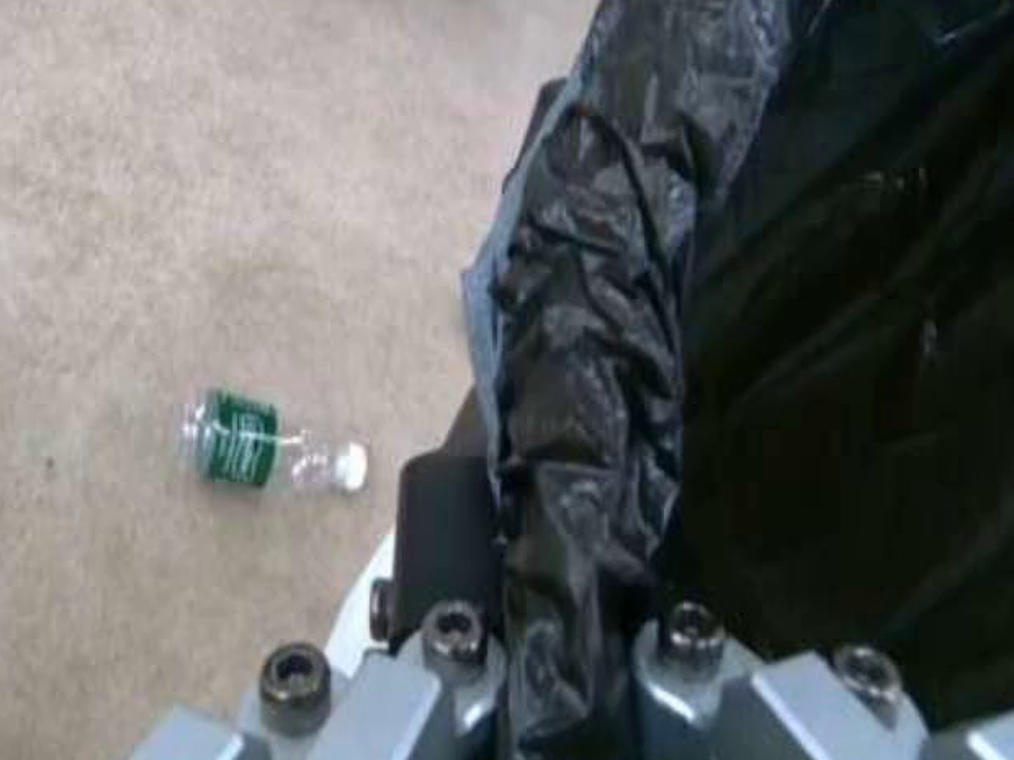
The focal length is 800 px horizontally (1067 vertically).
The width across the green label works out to 0.056 metres.
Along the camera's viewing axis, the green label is 0.662 metres out.
